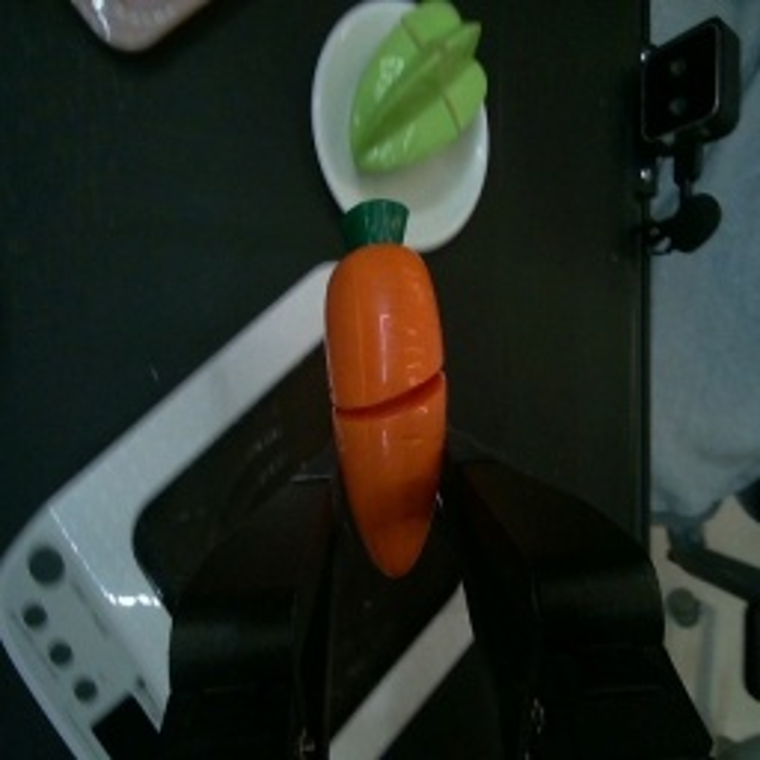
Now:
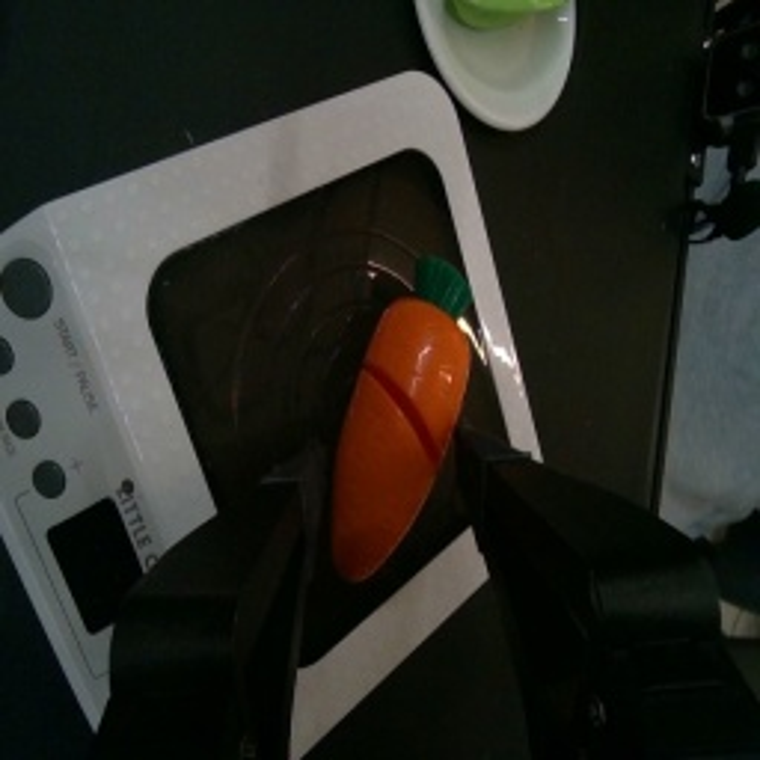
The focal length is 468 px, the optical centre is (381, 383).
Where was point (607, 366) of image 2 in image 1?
[571, 412]
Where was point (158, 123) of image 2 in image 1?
[130, 372]
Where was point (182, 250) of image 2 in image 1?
[153, 494]
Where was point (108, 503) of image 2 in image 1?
[131, 700]
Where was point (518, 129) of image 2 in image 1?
[442, 243]
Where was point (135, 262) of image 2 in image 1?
[119, 520]
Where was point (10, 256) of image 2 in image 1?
[33, 549]
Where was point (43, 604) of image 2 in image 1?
out of view
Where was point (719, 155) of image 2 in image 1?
[671, 163]
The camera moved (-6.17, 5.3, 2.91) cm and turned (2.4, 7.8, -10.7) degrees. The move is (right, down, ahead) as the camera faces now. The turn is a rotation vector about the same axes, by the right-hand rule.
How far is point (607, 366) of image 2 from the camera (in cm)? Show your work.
Same point in image 1: (571, 412)
Lens distortion: small
Corrected for the turn = (571, 412) rotated by (-2.4, -7.8, 10.7) degrees = (491, 458)
Parallax in x = 491 - 607 = -116 px
Pixels from centre = 491 - 381 = 110 px
Depth = (focal length × move right - pixels from centre × move ahead) / parallax = (468 × (-6.17) - 110 × 2.91) / (-116) = (-2887.56 - 320.1) / (-116) = -3207.66 / (-116) = 27.7 cm
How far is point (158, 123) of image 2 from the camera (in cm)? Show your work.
Same point in image 1: (130, 372)
Lens distortion: small, but non-square pixels can throw off triangulation
Depth ≈ 17.1 cm
